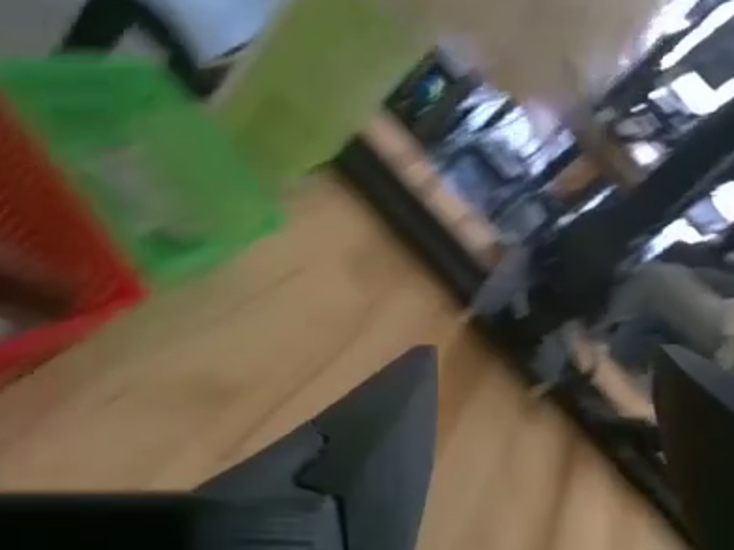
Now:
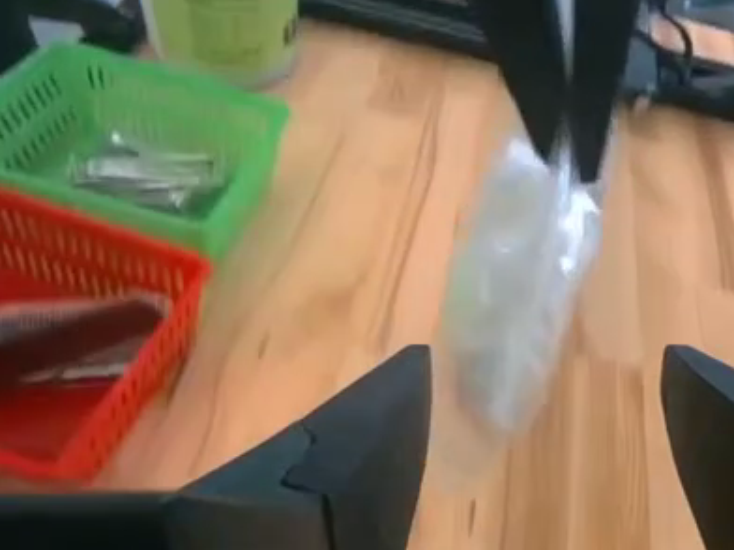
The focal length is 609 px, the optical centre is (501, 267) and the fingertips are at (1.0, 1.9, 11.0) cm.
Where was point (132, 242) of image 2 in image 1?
[91, 236]
